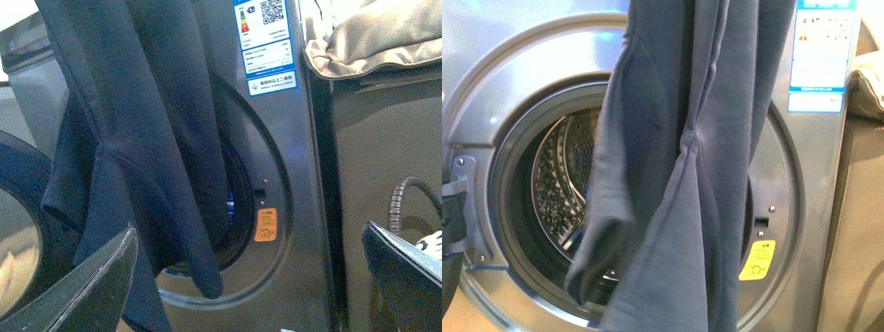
- Given the spot at (6, 188) and the hanging clothes at (139, 138), return the one closer to the camera.
- the hanging clothes at (139, 138)
- Given the spot at (343, 193) and the spot at (313, 297), return the one closer to the camera.
- the spot at (343, 193)
- Given the spot at (103, 75) and the washing machine at (307, 173), return the one closer to the camera.
- the spot at (103, 75)
- Given the spot at (331, 294) and the spot at (298, 113), return the one closer to the camera.
- the spot at (298, 113)
- how far between the spot at (103, 75) and the hanging clothes at (139, 138)
I need it in centimetres.
- ~7.9 cm
- The spot at (257, 244) is how far from the camera (centimetres)?
- ~47.4 cm
- How far does the spot at (257, 244) sit from the washing machine at (307, 173) (centimetres)?
- ~16.1 cm
